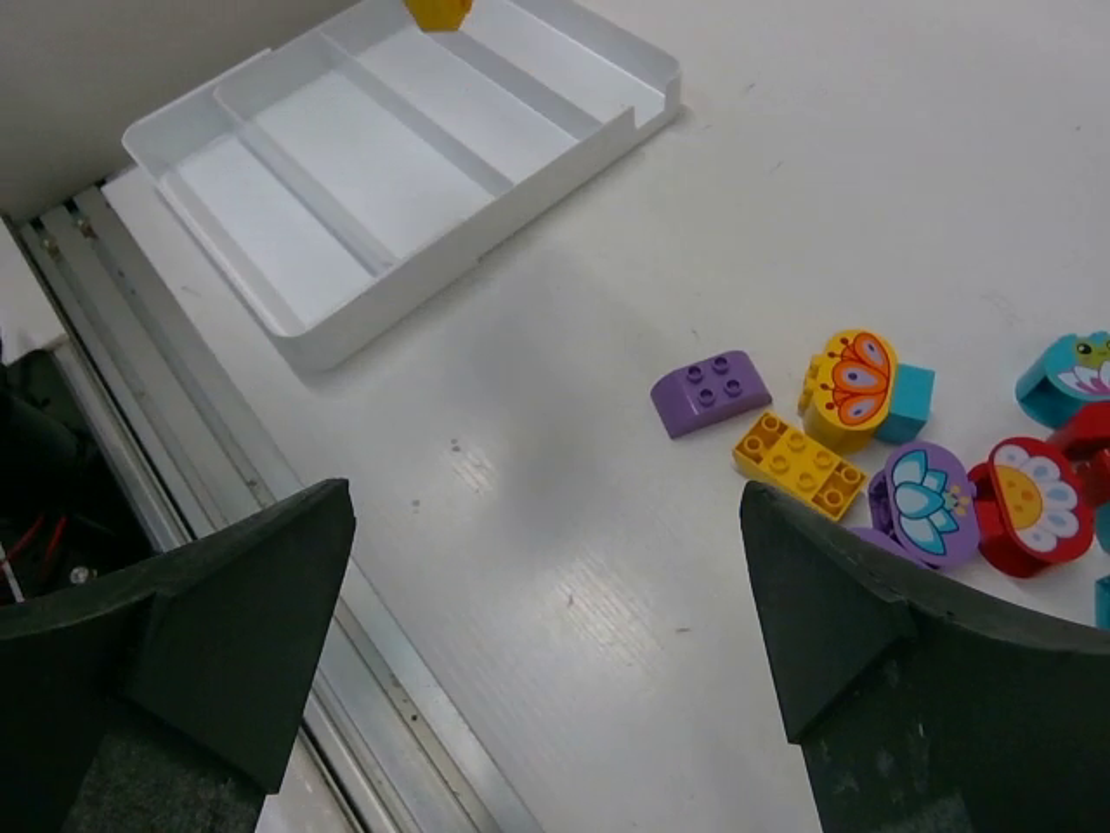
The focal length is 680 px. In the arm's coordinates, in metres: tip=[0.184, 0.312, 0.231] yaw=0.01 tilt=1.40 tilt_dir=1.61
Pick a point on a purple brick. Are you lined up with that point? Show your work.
Purple brick: pixel (699, 394)
Where the gripper would land if it went straight down: (616, 669)
Gap right in the image: about 0.051 m
Gap up in the image: about 0.137 m
Image right, in the arm's axes = (cos(yaw), sin(yaw)) = (cos(0.01), sin(0.01)) = (1.000, 0.010)
Image up, in the arm's axes = (-sin(yaw), cos(yaw)) = (-0.010, 1.000)
Move = gap right * image right + gap up * image up = 0.051 * (1.000, 0.010) + 0.137 * (-0.010, 1.000) = (0.050, 0.138) m
Goal = tip + move = (0.184, 0.312) + (0.050, 0.138) = (0.234, 0.450) m
Distance to move = sqrt(0.050^2 + 0.138^2) = 0.147 m
Lined up (within 0.02 m)? 0.147 >= 0.02, so no
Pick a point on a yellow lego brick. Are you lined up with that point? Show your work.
Yellow lego brick: pixel (776, 455)
Where the gripper would land if it went straight down: (616, 669)
Gap right in the image: about 0.087 m
Gap up in the image: about 0.100 m
Image right, in the arm's axes = (cos(yaw), sin(yaw)) = (cos(0.01), sin(0.01)) = (1.000, 0.010)
Image up, in the arm's axes = (-sin(yaw), cos(yaw)) = (-0.010, 1.000)
Move = gap right * image right + gap up * image up = 0.087 * (1.000, 0.010) + 0.100 * (-0.010, 1.000) = (0.086, 0.101) m
Goal = tip + move = (0.184, 0.312) + (0.086, 0.101) = (0.270, 0.413) m
Distance to move = sqrt(0.086^2 + 0.101^2) = 0.133 m
Lined up (within 0.02 m)? 0.133 >= 0.02, so no
